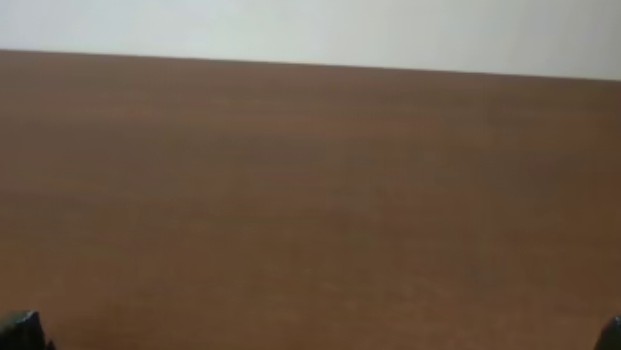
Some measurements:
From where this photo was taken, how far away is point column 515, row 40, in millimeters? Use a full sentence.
Relative to the camera, point column 515, row 40 sits at a depth of 589mm.
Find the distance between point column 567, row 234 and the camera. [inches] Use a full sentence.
The camera sees point column 567, row 234 at a depth of 15.4in.
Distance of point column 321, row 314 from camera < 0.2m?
No.
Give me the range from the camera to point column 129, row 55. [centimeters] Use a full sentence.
Looking through the camera, point column 129, row 55 is about 63.8cm away.
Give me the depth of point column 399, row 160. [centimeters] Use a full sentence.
In this image, the depth of point column 399, row 160 is roughly 46.8cm.
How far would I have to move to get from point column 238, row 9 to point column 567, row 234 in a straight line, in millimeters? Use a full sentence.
The segment joining point column 238, row 9 and point column 567, row 234 has a length of 384mm.
